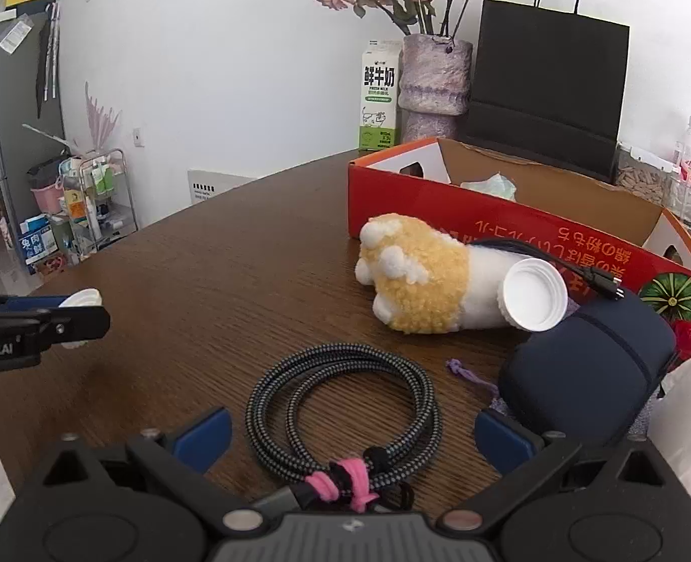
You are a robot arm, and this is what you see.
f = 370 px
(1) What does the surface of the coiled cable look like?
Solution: It has a braided texture in black and grey.
(2) Determine the distance from the point at (419, 281) to the point at (578, 103). (in inches)
Solution: 19.8
(3) Which sits in front relative to the camera, the point at (578, 103) or the point at (419, 281)?
Solution: point at (419, 281)
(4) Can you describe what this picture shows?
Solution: A gripper is over a dark wooden table that holds a coiled cable, a fluffy plush item, a navy case and a red box, with a vase and a black bag behind them.
(5) Give the 3D distance separating the dark blue pouch at (590, 366) and the red cardboard box at (454, 220). (in inches)
Solution: 6.5
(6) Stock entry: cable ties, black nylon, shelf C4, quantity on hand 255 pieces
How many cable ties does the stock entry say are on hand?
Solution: 255 pieces
(7) The dark blue pouch at (590, 366) vs the point at (346, 361), which is nearer the lens?
Solution: dark blue pouch at (590, 366)
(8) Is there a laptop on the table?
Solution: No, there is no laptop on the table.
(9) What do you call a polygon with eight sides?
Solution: An octagon
